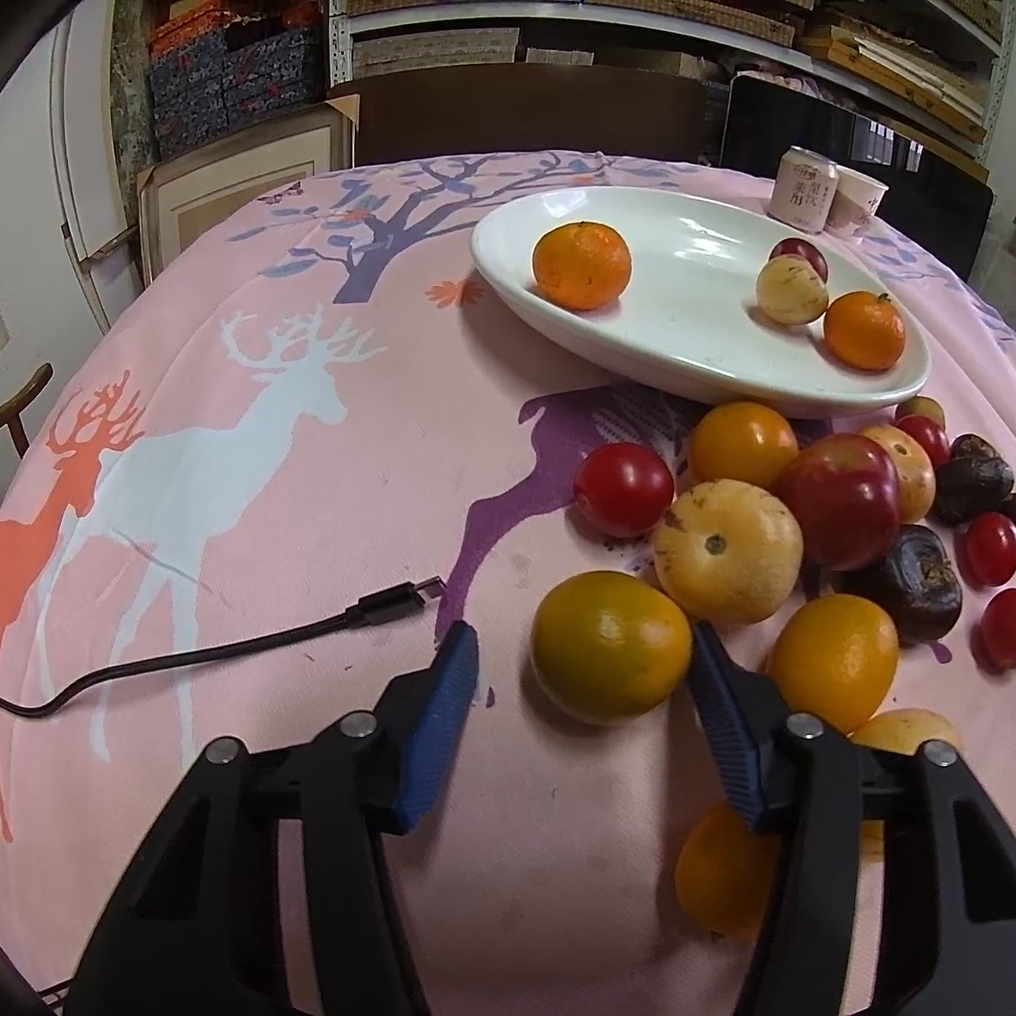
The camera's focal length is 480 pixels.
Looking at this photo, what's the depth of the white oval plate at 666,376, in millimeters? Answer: 157 mm
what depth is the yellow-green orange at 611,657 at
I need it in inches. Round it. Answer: 4 in
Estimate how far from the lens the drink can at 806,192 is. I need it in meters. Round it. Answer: 0.37 m
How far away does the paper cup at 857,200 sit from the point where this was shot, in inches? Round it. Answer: 15 in
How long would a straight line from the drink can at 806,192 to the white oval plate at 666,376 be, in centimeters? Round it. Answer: 41 cm
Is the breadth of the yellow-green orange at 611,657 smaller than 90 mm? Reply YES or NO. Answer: YES
